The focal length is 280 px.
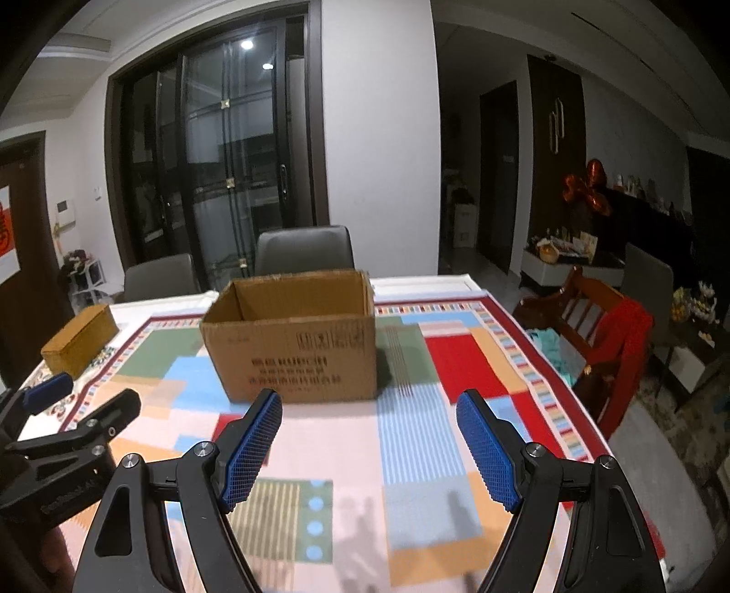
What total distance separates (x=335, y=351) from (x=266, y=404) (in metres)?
0.243

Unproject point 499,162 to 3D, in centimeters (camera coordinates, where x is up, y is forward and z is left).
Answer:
(171.5, 260.7, -147.1)

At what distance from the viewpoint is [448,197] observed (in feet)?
10.907

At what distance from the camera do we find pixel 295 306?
469 millimetres

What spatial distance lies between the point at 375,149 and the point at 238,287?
114.1 cm

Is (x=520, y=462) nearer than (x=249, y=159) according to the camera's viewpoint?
Yes

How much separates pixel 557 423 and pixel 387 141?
1.375 metres

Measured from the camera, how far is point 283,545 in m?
0.209

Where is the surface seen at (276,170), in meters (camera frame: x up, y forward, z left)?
(0.796, 1.360, 0.516)

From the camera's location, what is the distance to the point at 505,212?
8.739 feet

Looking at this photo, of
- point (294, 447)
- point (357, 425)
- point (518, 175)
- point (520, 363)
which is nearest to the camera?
point (294, 447)

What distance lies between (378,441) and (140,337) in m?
0.673

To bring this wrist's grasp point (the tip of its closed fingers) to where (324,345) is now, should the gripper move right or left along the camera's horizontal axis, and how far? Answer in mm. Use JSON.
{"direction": "left", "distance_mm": 56}

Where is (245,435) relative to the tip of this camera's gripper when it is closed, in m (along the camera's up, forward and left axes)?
(-0.004, -0.048, 0.042)

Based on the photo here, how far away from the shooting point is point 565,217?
2.079 metres

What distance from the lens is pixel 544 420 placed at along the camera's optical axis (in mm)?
333

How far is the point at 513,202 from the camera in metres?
2.450

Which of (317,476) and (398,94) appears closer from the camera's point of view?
(317,476)

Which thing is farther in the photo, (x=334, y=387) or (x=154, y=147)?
(x=154, y=147)

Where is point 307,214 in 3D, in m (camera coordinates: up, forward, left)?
(0.562, 1.489, 0.350)

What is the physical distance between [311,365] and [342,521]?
0.198m

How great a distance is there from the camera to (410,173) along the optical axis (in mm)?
1306

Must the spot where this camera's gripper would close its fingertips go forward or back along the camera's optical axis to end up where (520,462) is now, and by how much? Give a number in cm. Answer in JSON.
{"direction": "back", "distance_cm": 6.1}

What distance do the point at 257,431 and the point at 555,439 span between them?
389 mm

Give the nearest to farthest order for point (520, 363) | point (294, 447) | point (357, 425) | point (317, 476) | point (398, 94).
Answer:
point (317, 476) → point (294, 447) → point (357, 425) → point (520, 363) → point (398, 94)

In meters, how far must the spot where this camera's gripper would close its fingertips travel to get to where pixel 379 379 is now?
0.322

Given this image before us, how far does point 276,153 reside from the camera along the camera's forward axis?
1.294 meters
